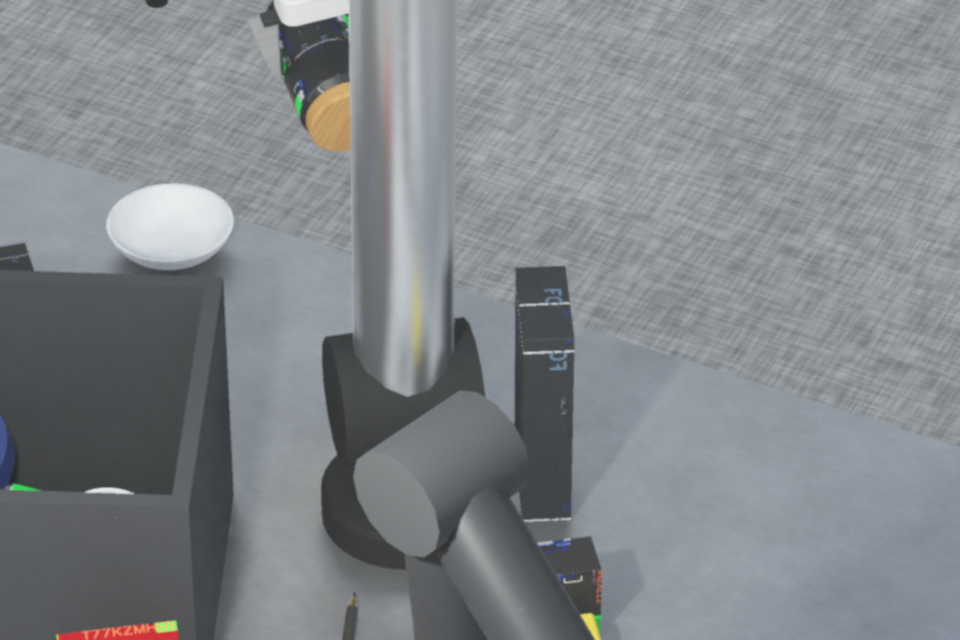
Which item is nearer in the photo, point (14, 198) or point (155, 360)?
point (155, 360)

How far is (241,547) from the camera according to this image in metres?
3.278

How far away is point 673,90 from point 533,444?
1.876 meters

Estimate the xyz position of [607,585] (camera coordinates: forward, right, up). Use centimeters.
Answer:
(324.5, 9.8, -20.3)

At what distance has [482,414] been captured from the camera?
8.650ft

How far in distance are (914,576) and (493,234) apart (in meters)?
1.666

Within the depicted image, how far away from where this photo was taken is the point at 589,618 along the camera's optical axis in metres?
3.157

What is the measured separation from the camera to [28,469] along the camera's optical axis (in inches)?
129.95

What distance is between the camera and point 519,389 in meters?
3.261

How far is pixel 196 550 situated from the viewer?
10.005 ft

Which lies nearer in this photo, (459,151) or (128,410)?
(128,410)

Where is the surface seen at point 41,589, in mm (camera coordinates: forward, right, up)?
(3042, -315, -194)

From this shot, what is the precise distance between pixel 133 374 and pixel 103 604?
247mm

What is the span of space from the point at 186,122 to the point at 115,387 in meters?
1.808

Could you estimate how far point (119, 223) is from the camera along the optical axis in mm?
3563

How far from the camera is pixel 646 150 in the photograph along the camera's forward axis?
498.5cm

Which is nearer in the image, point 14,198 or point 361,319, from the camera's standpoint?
point 361,319
